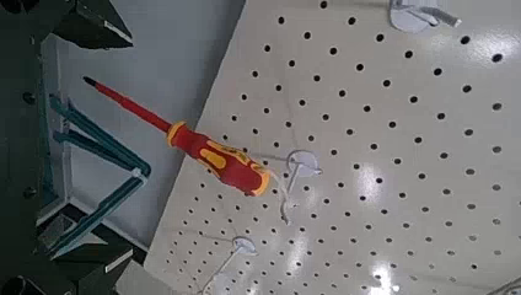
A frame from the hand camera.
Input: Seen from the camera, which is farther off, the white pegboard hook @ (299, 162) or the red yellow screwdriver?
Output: The white pegboard hook
